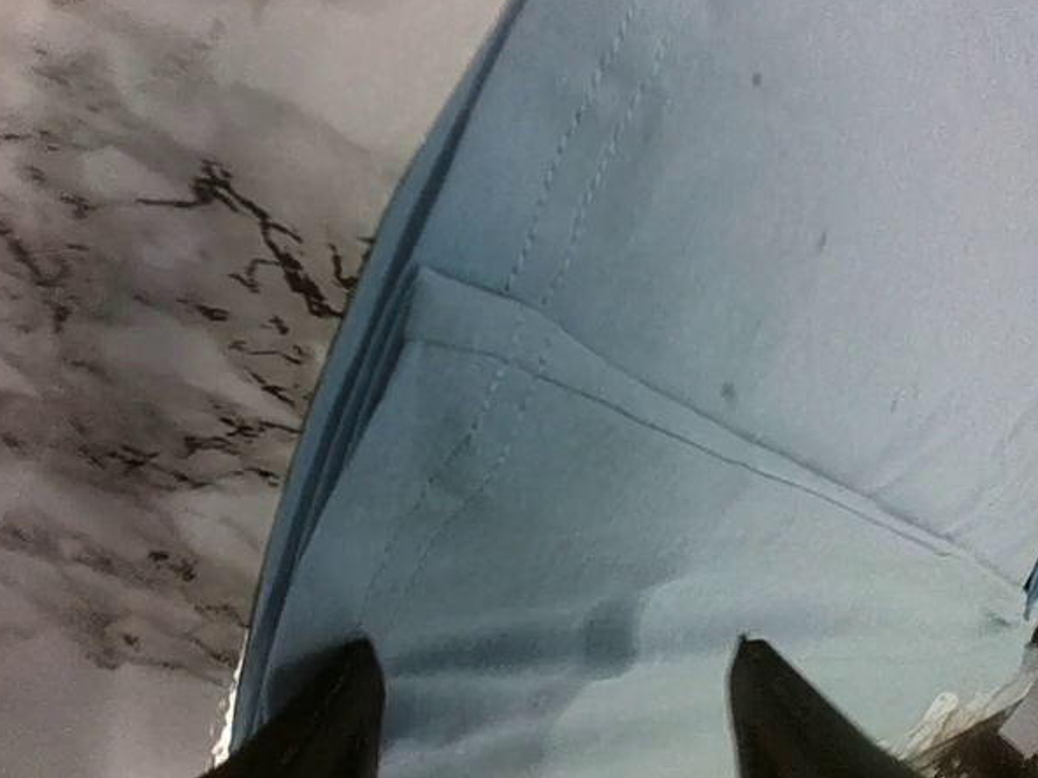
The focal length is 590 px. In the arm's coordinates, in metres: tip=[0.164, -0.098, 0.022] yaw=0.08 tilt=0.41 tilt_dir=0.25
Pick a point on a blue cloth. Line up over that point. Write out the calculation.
Blue cloth: at (717, 353)
Where the gripper would land: (522, 619)
Error right in the picture ≈ 0.040 m
Error up in the picture ≈ 0.048 m
Picture right, in the arm's axes = (cos(yaw), sin(yaw)) = (cos(0.08), sin(0.08)) = (0.997, 0.080)
Picture up, in the arm's axes = (-sin(yaw), cos(yaw)) = (-0.080, 0.997)
Move = error right × picture right + error up × picture up = 0.040 × (0.997, 0.080) + 0.048 × (-0.080, 0.997) = (0.036, 0.051) m
Target = tip + move = (0.164, -0.098) + (0.036, 0.051) = (0.200, -0.047) m
Distance to move = √(0.036² + 0.051²) = 0.062 m
Already lined up (within 0.02 m)? 0.062 ≥ 0.02, so no
